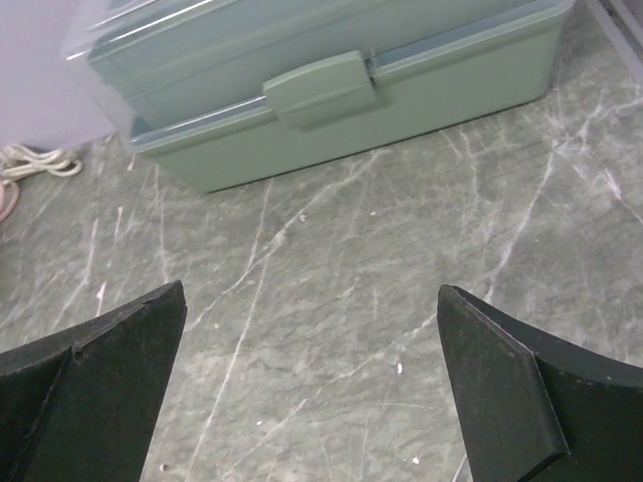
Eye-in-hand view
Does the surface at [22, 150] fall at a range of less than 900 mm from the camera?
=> Yep.
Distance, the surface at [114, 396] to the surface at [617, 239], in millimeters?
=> 369
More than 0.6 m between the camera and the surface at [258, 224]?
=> Nope.
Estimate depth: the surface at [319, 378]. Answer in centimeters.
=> 37.2
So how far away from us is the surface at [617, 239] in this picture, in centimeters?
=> 33.8
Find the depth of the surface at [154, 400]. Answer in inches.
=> 4.9
